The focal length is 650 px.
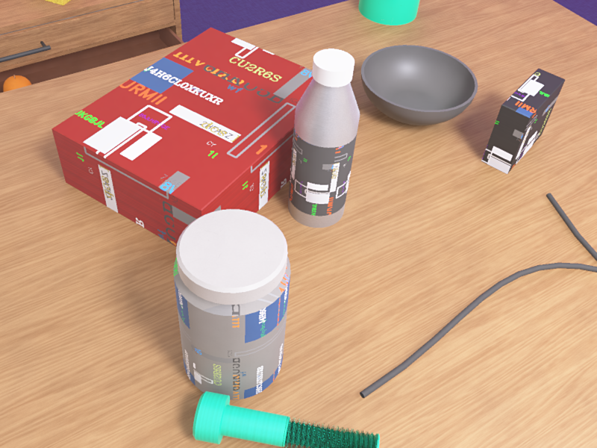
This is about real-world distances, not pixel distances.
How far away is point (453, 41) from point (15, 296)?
0.580 metres

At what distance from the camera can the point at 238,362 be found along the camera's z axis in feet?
1.344

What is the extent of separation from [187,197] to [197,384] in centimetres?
14.0

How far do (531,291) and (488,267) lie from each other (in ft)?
0.129

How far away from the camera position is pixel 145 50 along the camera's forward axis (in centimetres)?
184.2

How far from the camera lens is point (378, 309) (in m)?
0.512

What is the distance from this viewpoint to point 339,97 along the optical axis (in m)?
0.482

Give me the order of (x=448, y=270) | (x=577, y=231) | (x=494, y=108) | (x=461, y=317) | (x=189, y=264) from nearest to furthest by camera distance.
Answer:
(x=189, y=264), (x=461, y=317), (x=448, y=270), (x=577, y=231), (x=494, y=108)

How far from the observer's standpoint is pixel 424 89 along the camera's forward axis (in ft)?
2.352

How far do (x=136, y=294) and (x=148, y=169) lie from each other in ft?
0.322

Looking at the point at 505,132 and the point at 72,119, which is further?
the point at 505,132

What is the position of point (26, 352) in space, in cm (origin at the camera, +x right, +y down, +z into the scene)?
(-19.4, 9.2, 46.5)

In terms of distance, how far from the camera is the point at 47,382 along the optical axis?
1.476ft

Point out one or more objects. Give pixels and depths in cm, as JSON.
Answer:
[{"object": "box", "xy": [522, 120], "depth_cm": 59.0}, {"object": "bolt", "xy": [269, 427], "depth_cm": 41.2}, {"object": "bottle", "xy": [324, 142], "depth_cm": 49.8}, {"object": "jar", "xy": [232, 302], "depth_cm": 36.8}]

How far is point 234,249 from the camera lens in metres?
0.381

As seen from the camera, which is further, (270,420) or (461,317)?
(461,317)

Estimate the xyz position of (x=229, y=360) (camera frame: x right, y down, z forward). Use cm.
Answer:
(-4.3, 8.5, 40.7)

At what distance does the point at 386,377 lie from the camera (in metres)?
0.465
